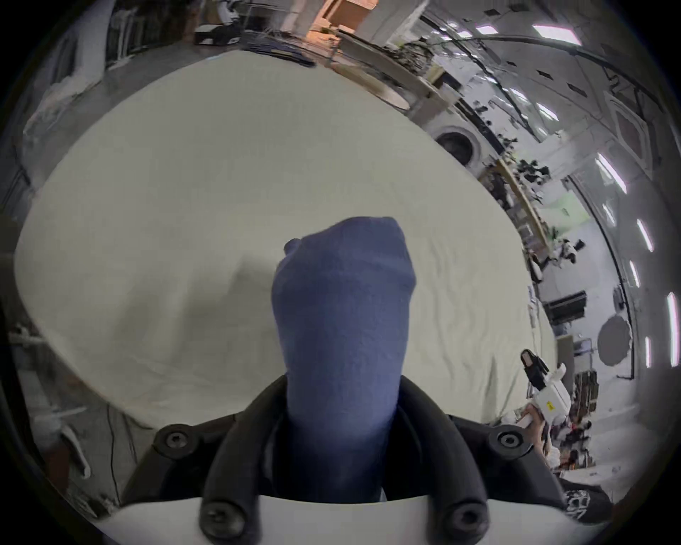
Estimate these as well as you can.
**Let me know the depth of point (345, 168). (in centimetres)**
about 35.4 centimetres

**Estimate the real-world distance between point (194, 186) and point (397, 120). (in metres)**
about 0.775 metres

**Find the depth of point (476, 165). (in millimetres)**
about 1258 millimetres

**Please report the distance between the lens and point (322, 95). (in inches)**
about 16.8 inches

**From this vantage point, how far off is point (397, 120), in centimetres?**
about 63.5 centimetres

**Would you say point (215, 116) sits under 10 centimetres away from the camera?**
nope

